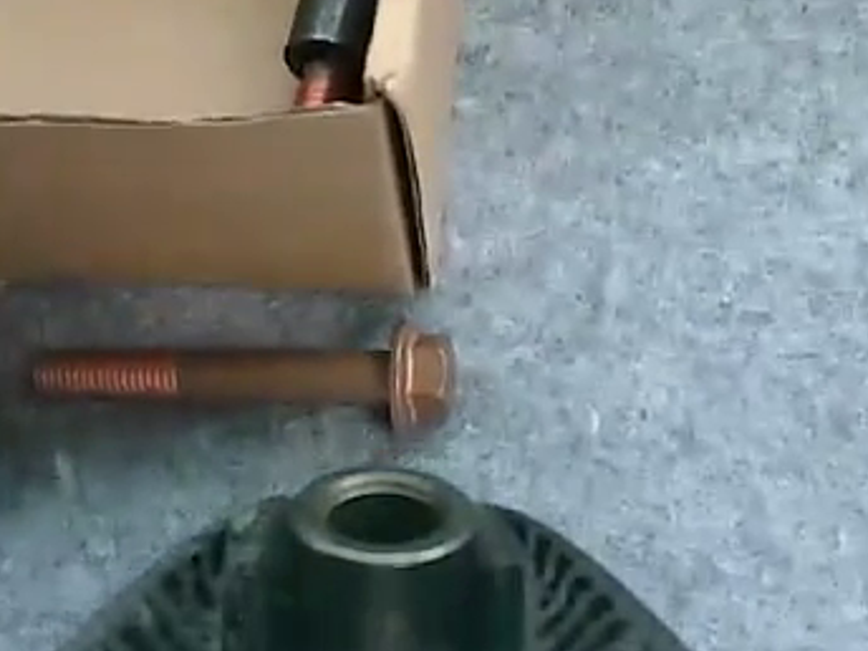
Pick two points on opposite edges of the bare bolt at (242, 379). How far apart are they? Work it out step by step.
Real size ≈ 7.3 cm
Edge pixels: (34, 379), (452, 379)
Apparent size = 452 - 34 = 418 px
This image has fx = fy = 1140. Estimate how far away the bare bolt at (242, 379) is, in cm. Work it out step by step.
Depth = focal length * real size / apparent size = 1140 * 7.3 / 418 = 19.9 cm
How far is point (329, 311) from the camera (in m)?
0.214
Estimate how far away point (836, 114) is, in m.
0.227
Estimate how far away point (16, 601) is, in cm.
19.9
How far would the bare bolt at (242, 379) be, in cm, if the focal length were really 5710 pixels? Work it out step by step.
Depth = focal length * real size / apparent size = 5710 * 7.3 / 418 = 99.7 cm
